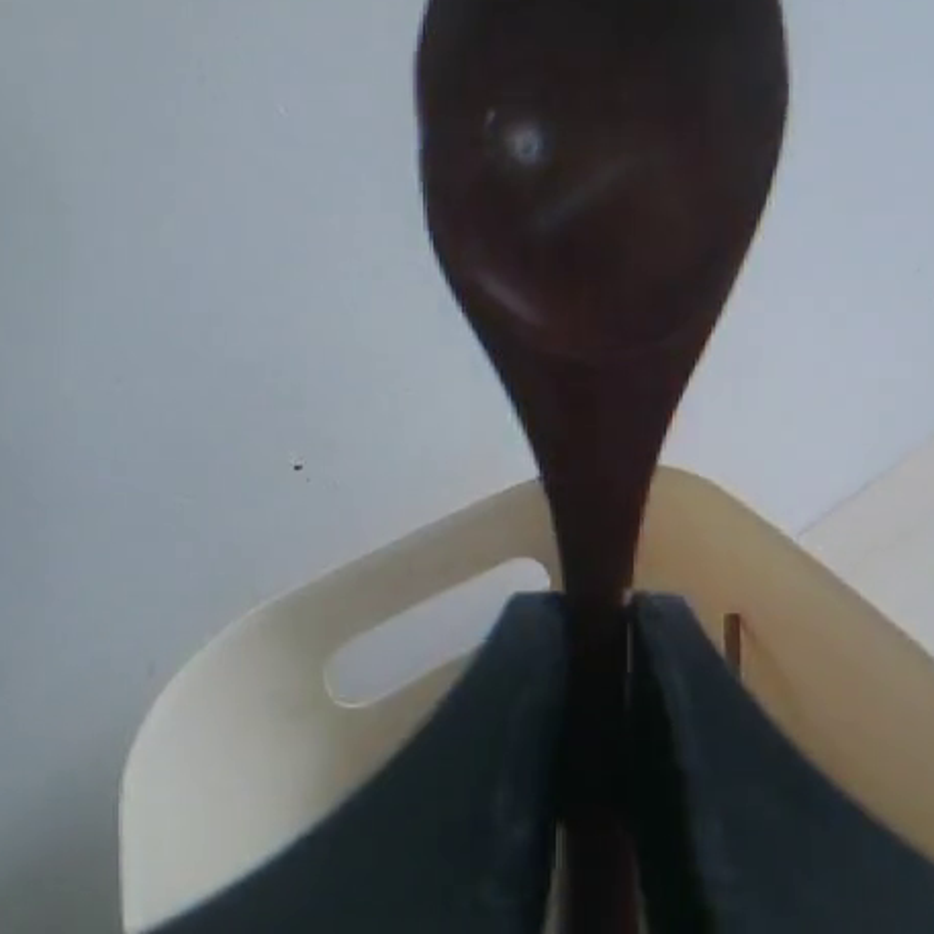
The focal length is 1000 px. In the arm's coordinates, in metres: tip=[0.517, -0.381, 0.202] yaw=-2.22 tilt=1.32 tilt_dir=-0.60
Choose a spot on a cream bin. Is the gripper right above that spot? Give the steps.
Cream bin: at (908, 730)
Going straight down, the gripper lands at: (611, 665)
Offset right in the picture ≈ 0.050 m
Offset up in the picture ≈ 0.074 m, ignoring height (the point only appears below the landing spot because of the viewpoint)
Picture right, in the arm's axes = (cos(yaw), sin(yaw)) = (cos(-2.22), sin(-2.22)) = (-0.605, -0.797)
Picture up, in the arm's axes = (-sin(yaw), cos(yaw)) = (0.797, -0.605)
Move = offset right × picture right + offset up × picture up = 0.050 × (-0.605, -0.797) + 0.074 × (0.797, -0.605) = (0.029, -0.085) m
New position = tip + move = (0.517, -0.381) + (0.029, -0.085) = (0.546, -0.466) m
Distance to move = √(0.029² + (-0.085)²) = 0.090 m
Lined up (within 0.02 m)? 0.090 ≥ 0.02, so no
